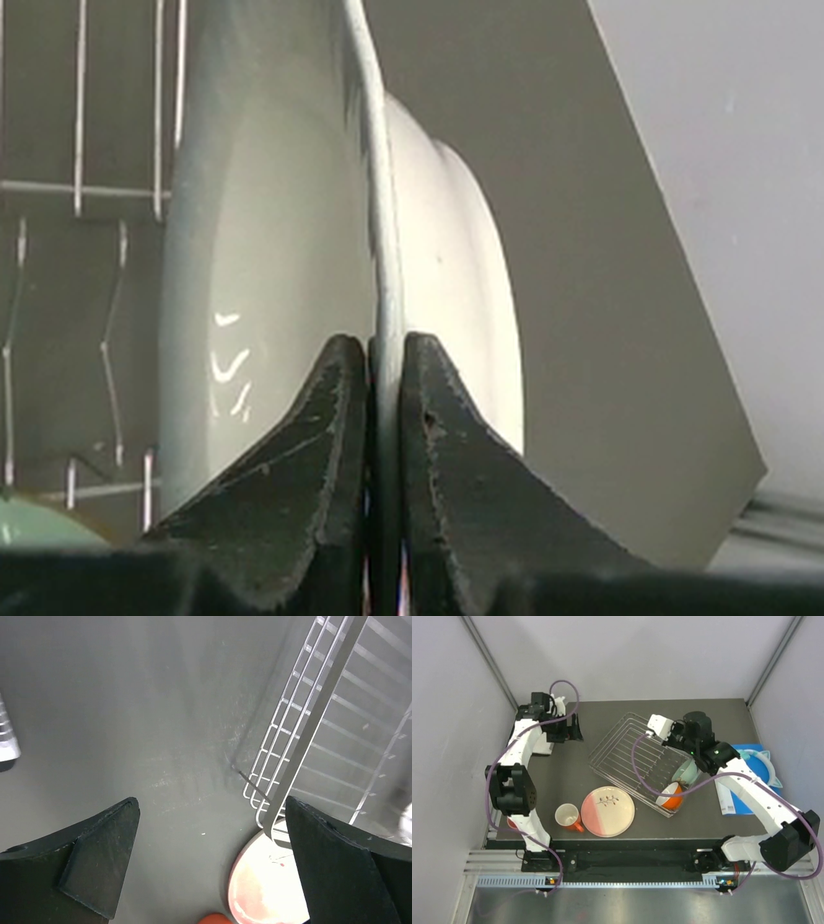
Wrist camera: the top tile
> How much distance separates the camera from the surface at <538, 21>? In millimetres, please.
about 558 millimetres
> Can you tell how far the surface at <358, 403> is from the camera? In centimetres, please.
about 11.9 centimetres
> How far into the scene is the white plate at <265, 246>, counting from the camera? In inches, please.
about 9.1 inches
